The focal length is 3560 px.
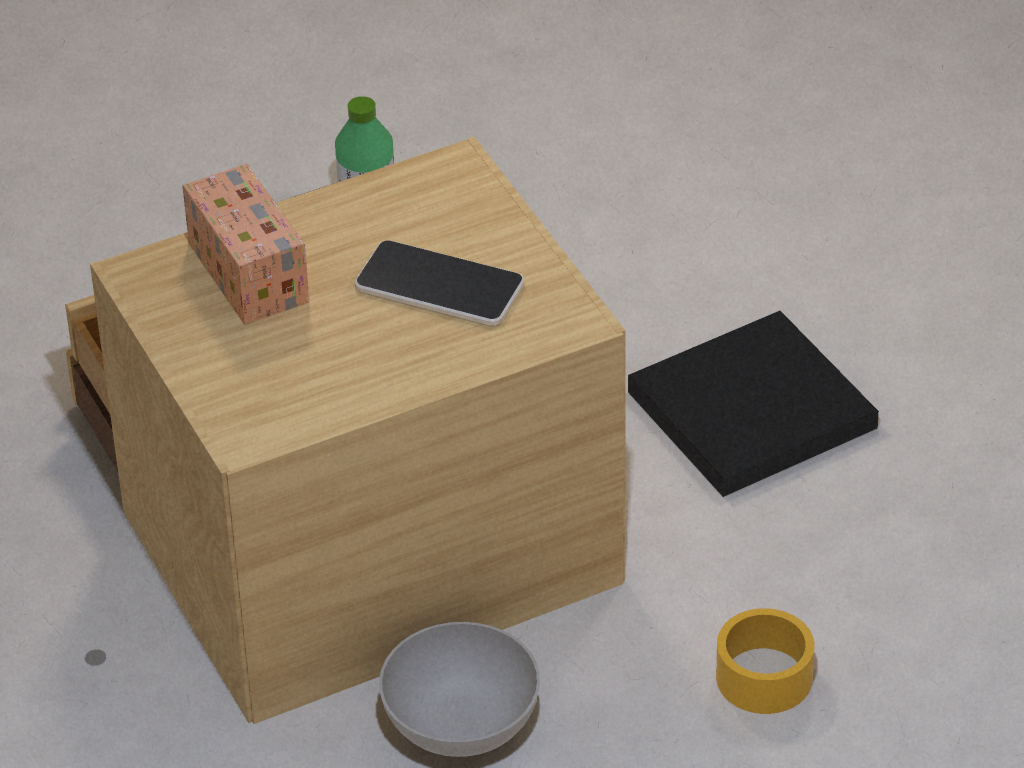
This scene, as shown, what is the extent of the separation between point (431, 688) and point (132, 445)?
0.378 m

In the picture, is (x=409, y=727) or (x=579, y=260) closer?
(x=409, y=727)

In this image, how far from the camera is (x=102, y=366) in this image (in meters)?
3.552

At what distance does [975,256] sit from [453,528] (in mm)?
807

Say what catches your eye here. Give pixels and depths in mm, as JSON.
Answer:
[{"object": "box", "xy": [246, 243], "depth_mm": 3286}]

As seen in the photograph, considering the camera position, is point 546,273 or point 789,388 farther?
point 789,388

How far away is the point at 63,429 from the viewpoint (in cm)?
370.2

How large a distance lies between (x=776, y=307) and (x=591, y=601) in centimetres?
47.4

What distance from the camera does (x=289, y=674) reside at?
3.379 m

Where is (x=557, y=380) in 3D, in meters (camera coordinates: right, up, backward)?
(0.042, 0.003, -3.293)

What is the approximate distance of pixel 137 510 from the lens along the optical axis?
354.8 cm

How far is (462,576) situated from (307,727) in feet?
0.676

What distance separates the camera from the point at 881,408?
3.699m

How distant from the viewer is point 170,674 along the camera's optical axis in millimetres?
3449

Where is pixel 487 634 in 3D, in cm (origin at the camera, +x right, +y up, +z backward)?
(-2.3, -24.0, -341.0)

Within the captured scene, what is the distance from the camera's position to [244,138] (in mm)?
4043

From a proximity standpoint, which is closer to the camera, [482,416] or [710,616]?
[482,416]

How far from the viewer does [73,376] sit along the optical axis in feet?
12.088
